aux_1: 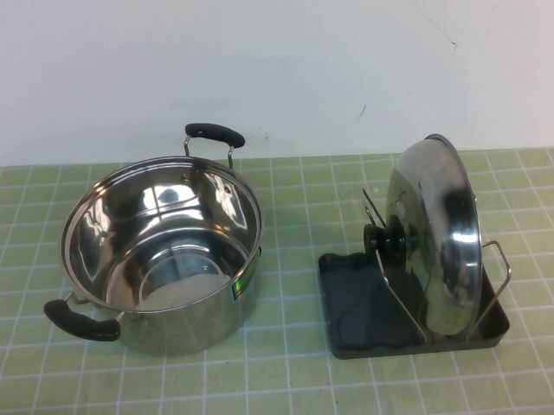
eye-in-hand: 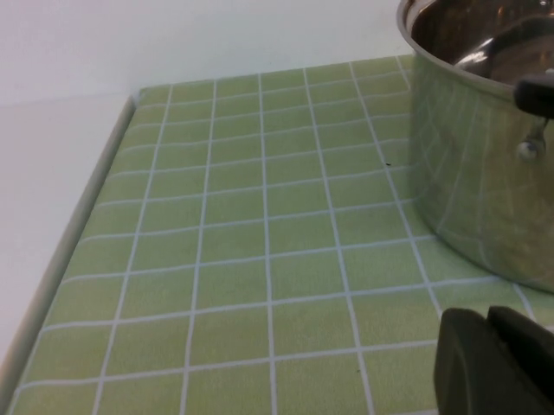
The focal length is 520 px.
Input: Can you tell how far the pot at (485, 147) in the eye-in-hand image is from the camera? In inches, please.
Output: 10.6 in.
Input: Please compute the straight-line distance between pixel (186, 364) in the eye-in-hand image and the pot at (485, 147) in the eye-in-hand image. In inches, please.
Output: 8.0 in.
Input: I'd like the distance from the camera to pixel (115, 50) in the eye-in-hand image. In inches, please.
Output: 22.7 in.
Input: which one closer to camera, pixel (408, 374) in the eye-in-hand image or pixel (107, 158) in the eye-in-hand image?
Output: Pixel (408, 374) in the eye-in-hand image.
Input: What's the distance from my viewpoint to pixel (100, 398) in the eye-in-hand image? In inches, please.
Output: 11.6 in.
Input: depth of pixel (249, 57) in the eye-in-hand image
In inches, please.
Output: 22.9 in.
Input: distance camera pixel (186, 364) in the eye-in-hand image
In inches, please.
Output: 11.9 in.
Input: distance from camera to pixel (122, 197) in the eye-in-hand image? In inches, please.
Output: 17.4 in.
